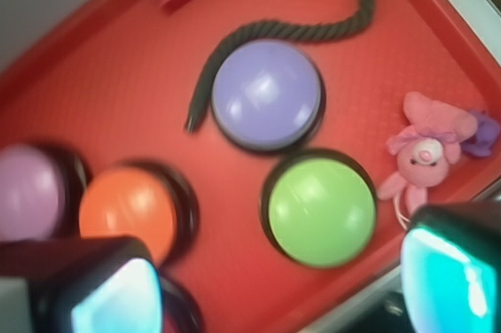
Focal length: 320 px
Question: For a two-finger grasp, how wide is the green button?
Answer: 7.3 centimeters

